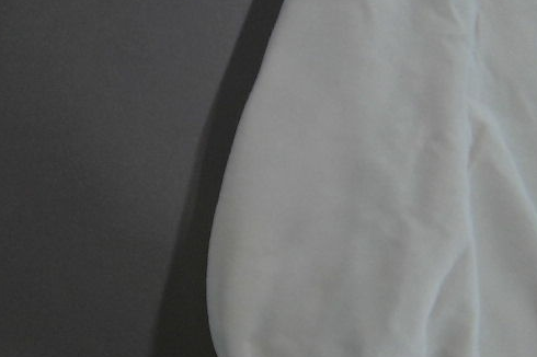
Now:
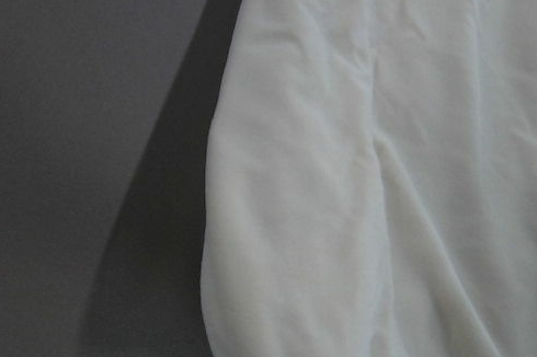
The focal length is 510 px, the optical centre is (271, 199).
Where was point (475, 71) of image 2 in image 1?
out of view
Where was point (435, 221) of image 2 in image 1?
out of view
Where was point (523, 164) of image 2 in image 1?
out of view
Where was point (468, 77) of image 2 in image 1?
out of view
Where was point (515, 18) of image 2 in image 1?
out of view
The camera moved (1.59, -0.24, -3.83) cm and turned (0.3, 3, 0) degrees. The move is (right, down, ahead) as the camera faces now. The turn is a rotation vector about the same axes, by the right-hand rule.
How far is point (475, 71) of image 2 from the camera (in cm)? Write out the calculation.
Match in image 1: out of view, so can't triangulate
Estimated depth ~ 24.0 cm
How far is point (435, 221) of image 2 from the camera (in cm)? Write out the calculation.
Match in image 1: out of view, so can't triangulate
Estimated depth ~ 23.1 cm
